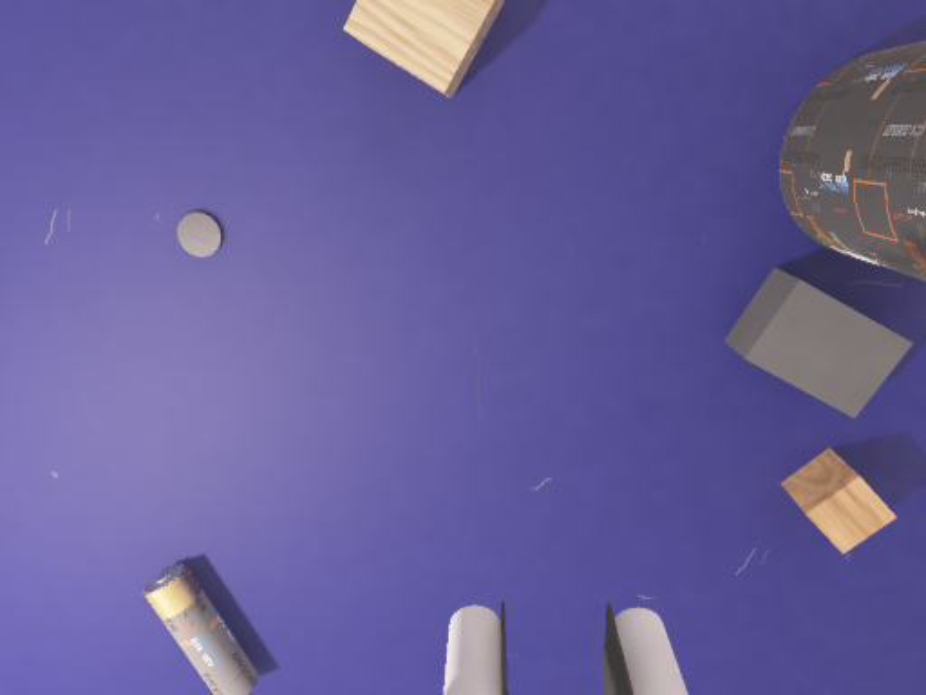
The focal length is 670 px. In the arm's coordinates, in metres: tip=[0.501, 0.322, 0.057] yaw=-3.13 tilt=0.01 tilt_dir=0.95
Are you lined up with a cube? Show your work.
Cube: pixel (838, 500)
Where the gripper would land: (524, 388)
Gap right in the picture ≈ 0.127 m
Gap up in the picture ≈ -0.038 m
Picture right, in the arm's axes = (cos(yaw), sin(yaw)) = (cos(-3.13), sin(-3.13)) = (-1.000, -0.012)
Picture up, in the arm's axes = (-sin(yaw), cos(yaw)) = (0.012, -1.000)
Move = gap right * picture right + gap up * picture up = 0.127 * (-1.000, -0.012) + (-0.038) * (0.012, -1.000) = (-0.127, 0.036) m
New position = tip + move = (0.501, 0.322) + (-0.127, 0.036) = (0.374, 0.358) m
Length of the move = sqrt((-0.127)^2 + 0.036^2) = 0.132 m
Lined up (within 0.02 m)? 0.132 >= 0.02, so no
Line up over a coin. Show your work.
Coin: pixel (199, 234)
Where the gripper would land: (524, 388)
Gap right in the picture ≈ -0.132 m
Gap up in the picture ≈ 0.068 m
Picture right, in the arm's axes = (cos(yaw), sin(yaw)) = (cos(-3.13), sin(-3.13)) = (-1.000, -0.012)
Picture up, in the arm's axes = (-sin(yaw), cos(yaw)) = (0.012, -1.000)
Move = gap right * picture right + gap up * picture up = -0.132 * (-1.000, -0.012) + 0.068 * (0.012, -1.000) = (0.133, -0.066) m
New position = tip + move = (0.501, 0.322) + (0.133, -0.066) = (0.634, 0.256) m
Length of the move = sqrt(0.133^2 + (-0.066)^2) = 0.148 m
Lined up before the move (within 0.02 m)? 0.148 >= 0.02, so no
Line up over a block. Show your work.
Block: pixel (816, 342)
Where the gripper would land: (524, 388)
Gap right in the picture ≈ 0.109 m
Gap up in the picture ≈ 0.028 m
Picture right, in the arm's axes = (cos(yaw), sin(yaw)) = (cos(-3.13), sin(-3.13)) = (-1.000, -0.012)
Picture up, in the arm's axes = (-sin(yaw), cos(yaw)) = (0.012, -1.000)
Move = gap right * picture right + gap up * picture up = 0.109 * (-1.000, -0.012) + 0.028 * (0.012, -1.000) = (-0.109, -0.029) m
New position = tip + move = (0.501, 0.322) + (-0.109, -0.029) = (0.392, 0.293) m
Length of the move = sqrt((-0.109)^2 + (-0.029)^2) = 0.113 m
Lined up before the move (within 0.02 m)? 0.113 >= 0.02, so no
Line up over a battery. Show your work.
Battery: pixel (201, 632)
Where the gripper would land: (524, 388)
Gap right in the picture ≈ -0.149 m
Gap up in the picture ≈ -0.115 m
Picture right, in the arm's axes = (cos(yaw), sin(yaw)) = (cos(-3.13), sin(-3.13)) = (-1.000, -0.012)
Picture up, in the arm's axes = (-sin(yaw), cos(yaw)) = (0.012, -1.000)
Move = gap right * picture right + gap up * picture up = -0.149 * (-1.000, -0.012) + (-0.115) * (0.012, -1.000) = (0.148, 0.117) m
New position = tip + move = (0.501, 0.322) + (0.148, 0.117) = (0.649, 0.439) m
Length of the move = sqrt(0.148^2 + 0.117^2) = 0.189 m
Lined up before the move (within 0.02 m)? 0.189 >= 0.02, so no
